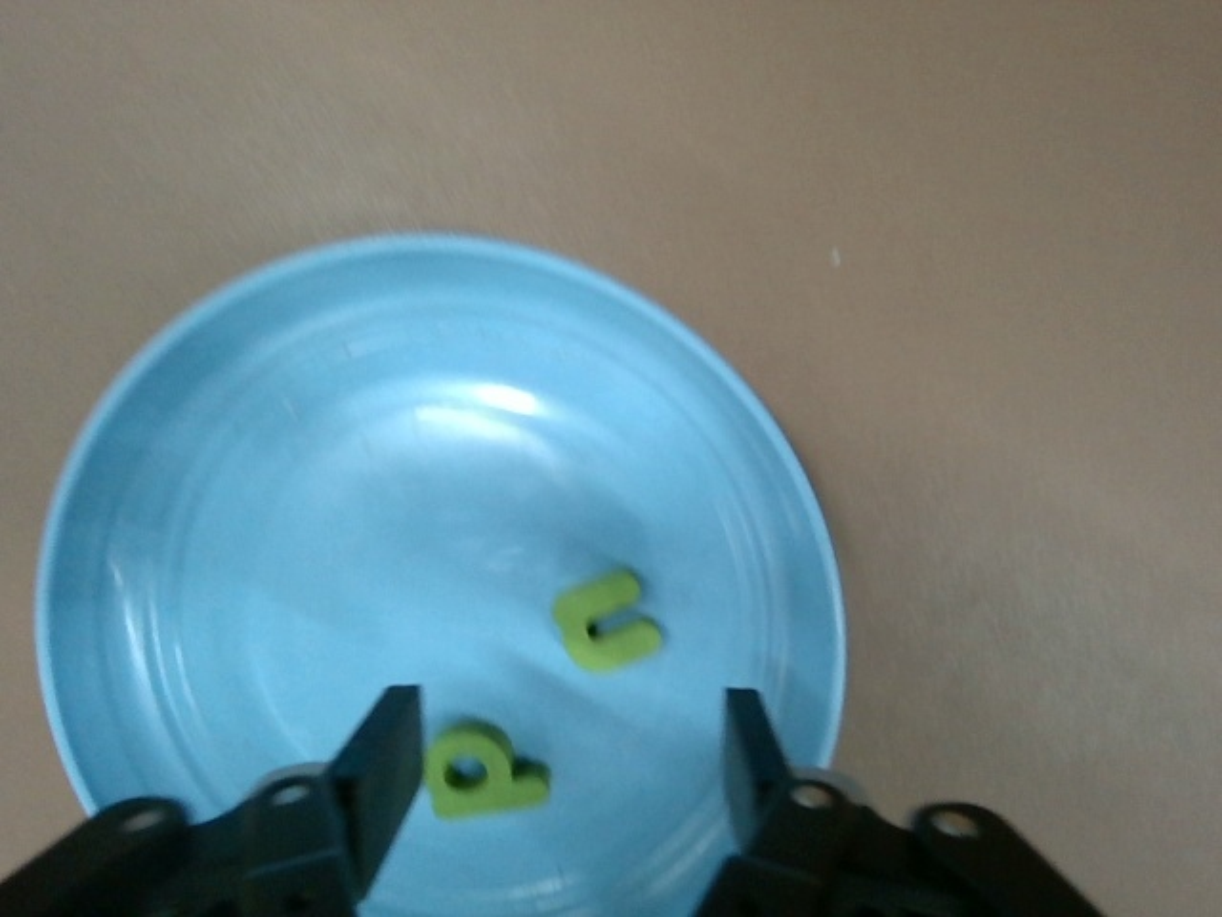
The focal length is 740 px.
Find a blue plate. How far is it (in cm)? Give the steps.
Pixel: (340, 488)
Edge pixels: (41, 575), (835, 575)
Span in the image = 835 - 41 = 794 px
Real span ≈ 19.3 cm
Depth = focal length · real span / span in the image = 740 · 19.3 / 794 = 18.0 cm
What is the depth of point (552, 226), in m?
0.193
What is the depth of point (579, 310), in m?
0.178
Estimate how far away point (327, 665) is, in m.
0.203
